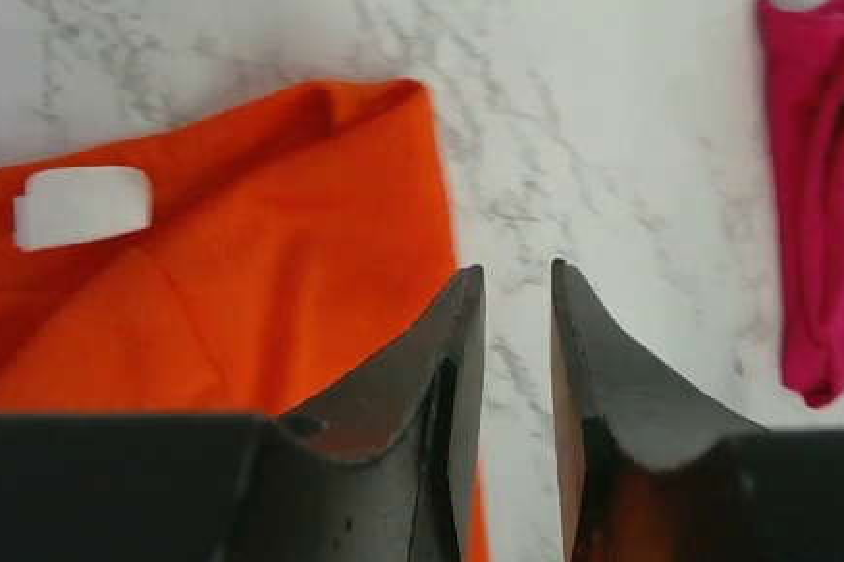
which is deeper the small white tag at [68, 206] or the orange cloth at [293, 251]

orange cloth

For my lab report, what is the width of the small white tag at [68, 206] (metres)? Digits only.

0.017

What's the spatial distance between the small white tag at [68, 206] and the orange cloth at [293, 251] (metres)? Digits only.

0.056

